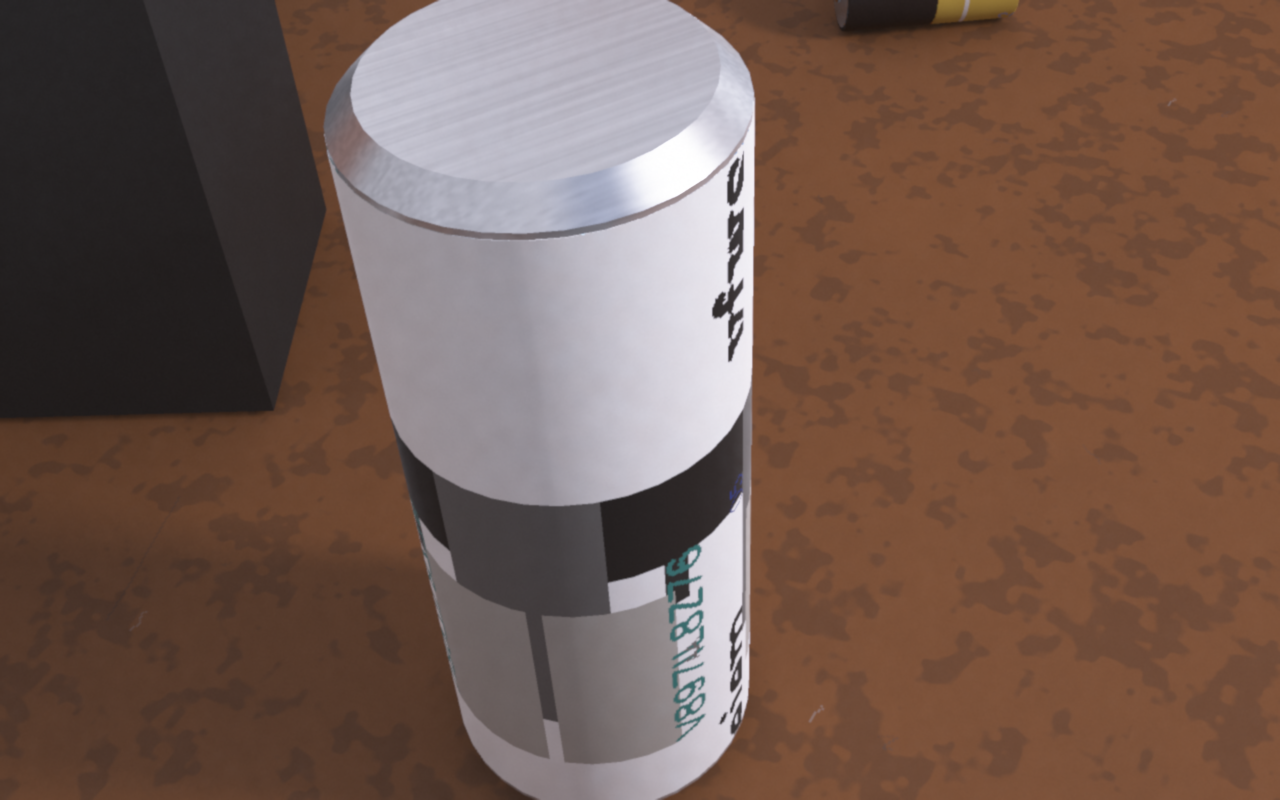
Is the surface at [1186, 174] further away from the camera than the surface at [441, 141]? Yes.
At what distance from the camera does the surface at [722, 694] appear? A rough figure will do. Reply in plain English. Judging by eye, the surface at [722, 694] is 24 cm from the camera.
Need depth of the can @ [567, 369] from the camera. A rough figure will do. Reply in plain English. From the lens, the can @ [567, 369] is about 18 cm away.
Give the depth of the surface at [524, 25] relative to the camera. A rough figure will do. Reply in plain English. Judging by eye, the surface at [524, 25] is 18 cm from the camera.
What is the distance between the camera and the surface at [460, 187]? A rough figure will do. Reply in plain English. Judging by eye, the surface at [460, 187] is 16 cm from the camera.
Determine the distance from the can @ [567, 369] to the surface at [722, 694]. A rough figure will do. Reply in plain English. The estimated distance from the surface at [722, 694] to the can @ [567, 369] is 9 cm.
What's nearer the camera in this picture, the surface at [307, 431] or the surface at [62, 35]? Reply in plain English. When the surface at [307, 431] and the surface at [62, 35] are compared by distance to the camera, the closer is the surface at [62, 35].
